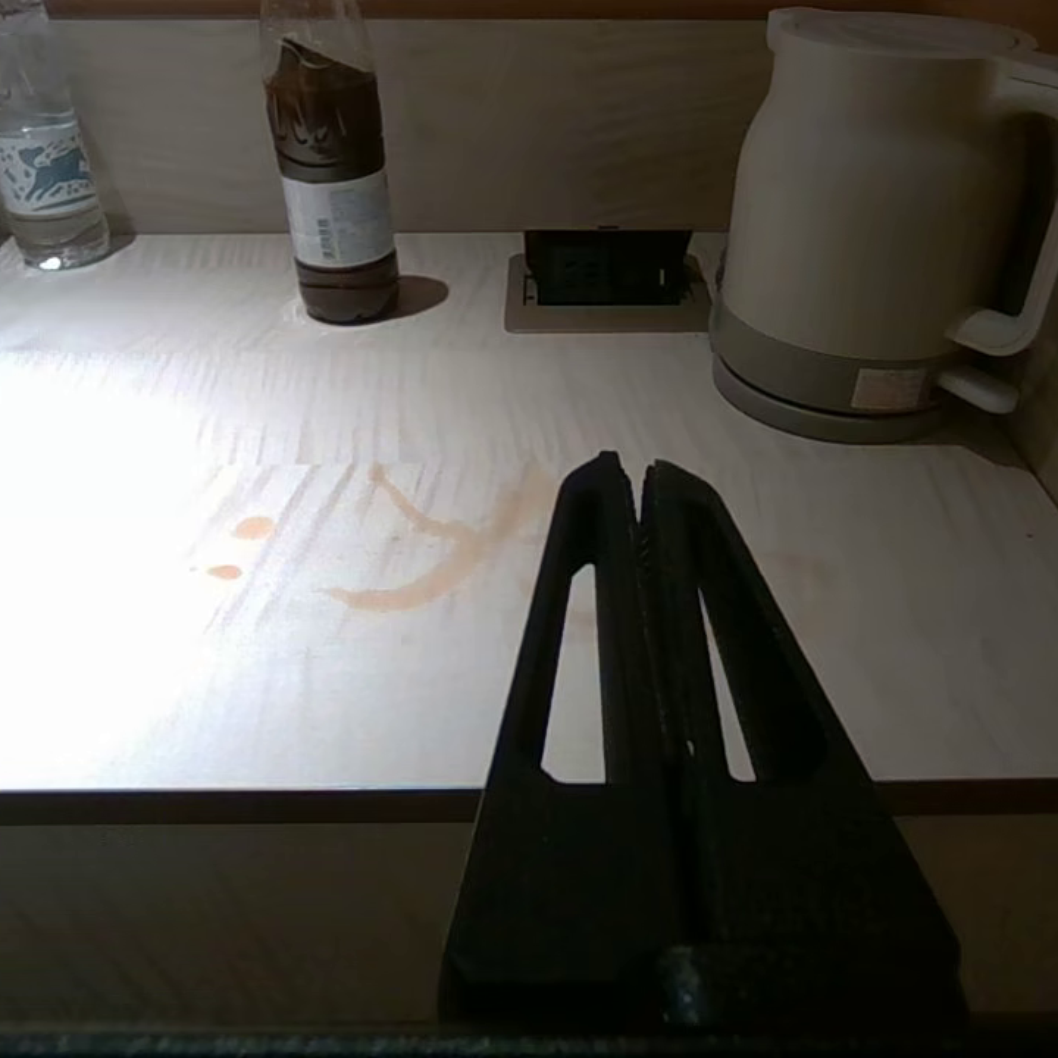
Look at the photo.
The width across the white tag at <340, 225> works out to 60 mm.
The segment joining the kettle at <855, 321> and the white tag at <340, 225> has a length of 306 mm.
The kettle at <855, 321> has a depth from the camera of 461 mm.
